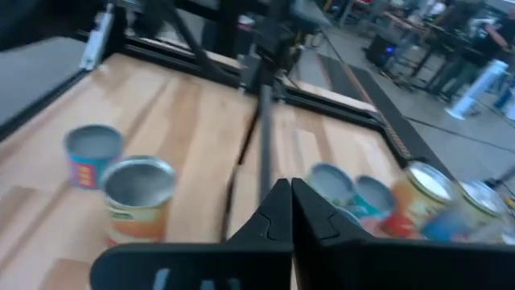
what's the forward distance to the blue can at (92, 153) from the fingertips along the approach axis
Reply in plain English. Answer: 0.198 metres or so.
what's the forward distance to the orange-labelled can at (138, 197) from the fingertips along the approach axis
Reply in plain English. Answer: 0.118 metres or so.
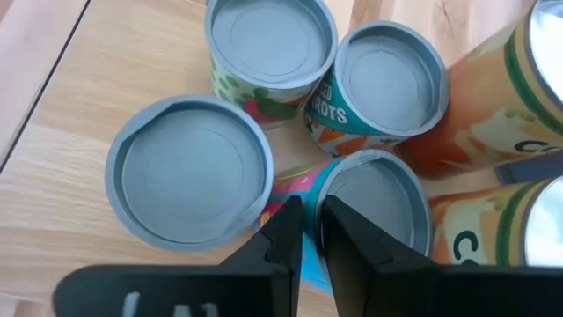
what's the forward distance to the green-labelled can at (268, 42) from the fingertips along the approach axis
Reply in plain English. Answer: 0.052 metres or so.
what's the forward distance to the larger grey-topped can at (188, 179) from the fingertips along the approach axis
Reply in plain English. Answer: 0.010 metres or so.
